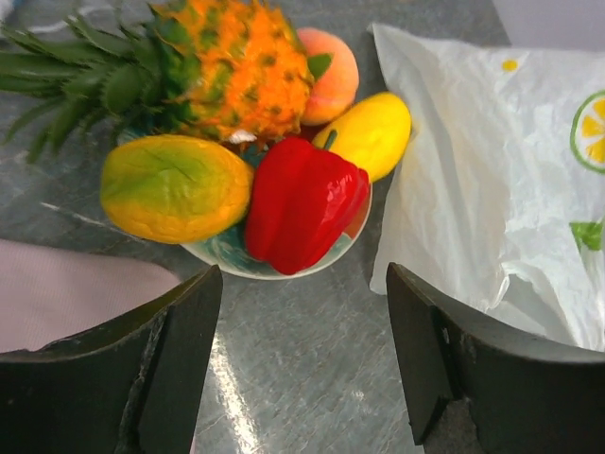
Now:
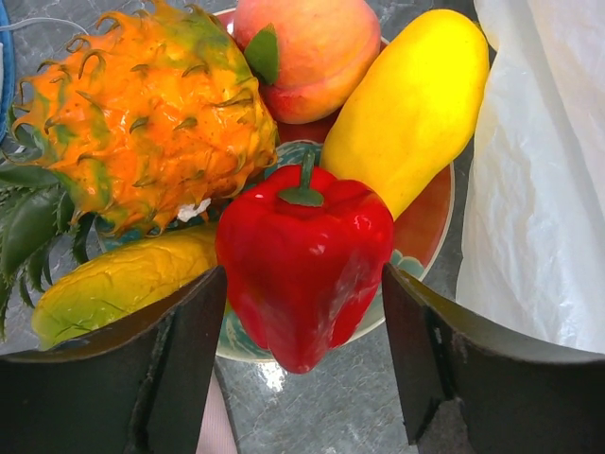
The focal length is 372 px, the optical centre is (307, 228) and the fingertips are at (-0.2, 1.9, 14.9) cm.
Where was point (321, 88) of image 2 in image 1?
[328, 104]
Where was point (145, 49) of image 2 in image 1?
[274, 24]
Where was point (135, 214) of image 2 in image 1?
[217, 118]
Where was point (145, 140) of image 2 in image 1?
[262, 71]
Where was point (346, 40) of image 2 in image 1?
[351, 84]
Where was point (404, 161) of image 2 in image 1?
[366, 162]
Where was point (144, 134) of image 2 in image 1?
[265, 68]
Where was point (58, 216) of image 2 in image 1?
[145, 93]
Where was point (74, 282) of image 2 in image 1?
[170, 141]
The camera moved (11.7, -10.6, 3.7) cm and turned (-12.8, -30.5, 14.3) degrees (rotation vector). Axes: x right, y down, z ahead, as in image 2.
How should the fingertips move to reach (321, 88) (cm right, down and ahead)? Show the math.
Same point in image 1: (328, 104)
Lens distortion: small
Corrected for the turn = (328, 104) rotated by (12.8, 30.5, -14.3) degrees = (513, -65)
Parallax in x = 513 - 321 = 192 px
Pixels from centre = 513 - 307 = 206 px
Depth = (focal length × move right - pixels from centre × move ahead) / parallax = (372 × 11.7 - 206 × 3.7) / 192 = (4352.4 - 762.2) / 192 = 3590.2 / 192 = 18.7 cm
Right of the camera = (x - centre x) × depth / focal length = (321 - 307) × 18.7 / 372 = 0.7 cm
Down from the camera = (y - centre y) × depth / focal length = (88 - 228) × 18.7 / 372 = -7.0 cm
From the fingertips = (right, down, depth) - fingertips = (0.7, -7.0, 18.7) - (-0.2, 1.9, 14.9) = (0.9, -8.9, 3.8) cm
Would the fingertips close on that exact spot? no
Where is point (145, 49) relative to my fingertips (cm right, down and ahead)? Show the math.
Same point in image 1: (274, 24)
Lens distortion: small
Corrected for the turn = (274, 24) rotated by (12.8, 30.5, -14.3) degrees = (417, -130)
Parallax in x = 417 - 145 = 272 px
Pixels from centre = 417 - 307 = 110 px
Depth = (focal length × move right - pixels from centre × move ahead) / parallax = (372 × 11.7 - 110 × 3.7) / 272 = (4352.4 - 407) / 272 = 3945.4 / 272 = 14.5 cm
Right of the camera = (x - centre x) × depth / focal length = (145 - 307) × 14.5 / 372 = -6.3 cm
Down from the camera = (y - centre y) × depth / focal length = (49 - 228) × 14.5 / 372 = -7.0 cm
From the fingertips = (right, down, depth) - fingertips = (-6.3, -7.0, 14.5) - (-0.2, 1.9, 14.9) = (-6.1, -8.9, -0.4) cm
Would the fingertips close on that exact spot? no
